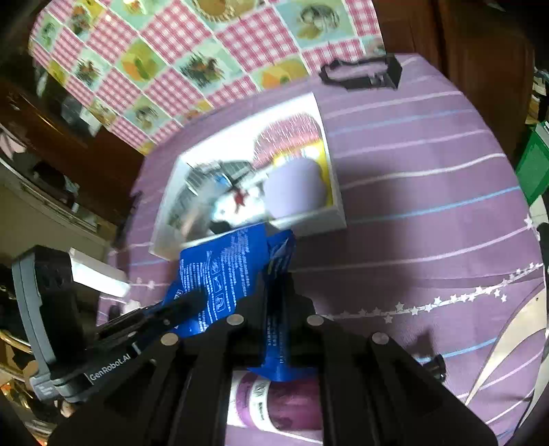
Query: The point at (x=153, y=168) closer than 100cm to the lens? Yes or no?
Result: Yes.
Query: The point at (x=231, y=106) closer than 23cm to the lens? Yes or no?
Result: No.
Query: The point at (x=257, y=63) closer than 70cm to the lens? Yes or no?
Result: Yes.
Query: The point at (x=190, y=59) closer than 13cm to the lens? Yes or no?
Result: No.
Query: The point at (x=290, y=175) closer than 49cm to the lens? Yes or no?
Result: Yes.
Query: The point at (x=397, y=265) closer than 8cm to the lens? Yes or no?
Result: No.
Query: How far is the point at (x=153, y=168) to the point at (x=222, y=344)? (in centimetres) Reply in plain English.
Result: Best guess: 61.2cm.
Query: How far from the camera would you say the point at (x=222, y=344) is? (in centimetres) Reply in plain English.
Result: 6.3cm.
